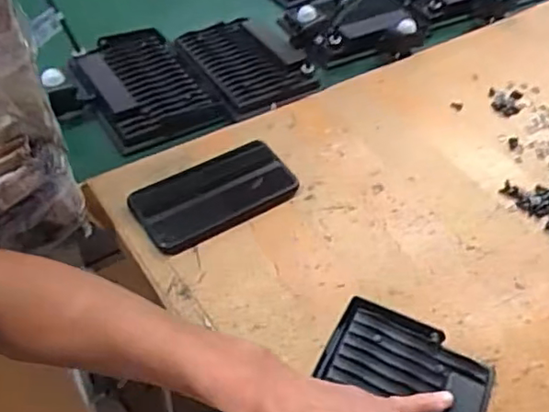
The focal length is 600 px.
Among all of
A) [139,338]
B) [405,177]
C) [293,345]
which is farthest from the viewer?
[405,177]

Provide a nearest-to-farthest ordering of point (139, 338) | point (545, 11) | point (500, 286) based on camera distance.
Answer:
point (139, 338) < point (500, 286) < point (545, 11)

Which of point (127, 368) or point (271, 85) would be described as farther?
point (271, 85)

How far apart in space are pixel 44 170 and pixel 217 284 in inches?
6.93

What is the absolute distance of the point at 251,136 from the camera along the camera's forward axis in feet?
2.169

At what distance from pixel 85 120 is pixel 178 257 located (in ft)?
0.862

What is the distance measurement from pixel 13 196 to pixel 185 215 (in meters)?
0.156

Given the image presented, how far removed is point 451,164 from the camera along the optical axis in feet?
2.187

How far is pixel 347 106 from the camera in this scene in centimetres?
72.8

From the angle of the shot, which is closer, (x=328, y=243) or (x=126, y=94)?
(x=328, y=243)

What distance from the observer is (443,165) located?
26.18 inches

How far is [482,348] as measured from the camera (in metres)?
0.519

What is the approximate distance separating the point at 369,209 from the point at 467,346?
0.548 feet

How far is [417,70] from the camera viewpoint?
802mm

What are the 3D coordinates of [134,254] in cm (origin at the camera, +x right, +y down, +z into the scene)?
(-12.9, 4.5, 55.5)

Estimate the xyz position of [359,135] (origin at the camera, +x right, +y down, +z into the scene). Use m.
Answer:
(0.097, -0.081, 0.692)

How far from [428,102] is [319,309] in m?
0.343

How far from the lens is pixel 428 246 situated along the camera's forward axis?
589 millimetres

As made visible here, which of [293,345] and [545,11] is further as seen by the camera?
[545,11]

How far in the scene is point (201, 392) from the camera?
39.0cm

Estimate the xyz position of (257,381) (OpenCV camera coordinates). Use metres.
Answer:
(-0.011, 0.115, 0.393)

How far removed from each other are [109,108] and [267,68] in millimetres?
204

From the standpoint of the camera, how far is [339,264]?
56.4 cm
